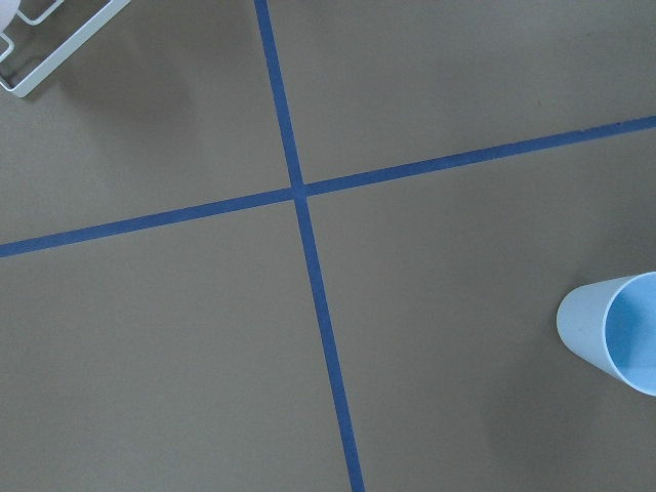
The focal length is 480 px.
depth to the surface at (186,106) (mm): 385
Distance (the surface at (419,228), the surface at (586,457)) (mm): 224
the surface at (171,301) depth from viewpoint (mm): 378
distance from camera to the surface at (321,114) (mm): 385
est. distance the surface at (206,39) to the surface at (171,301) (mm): 214
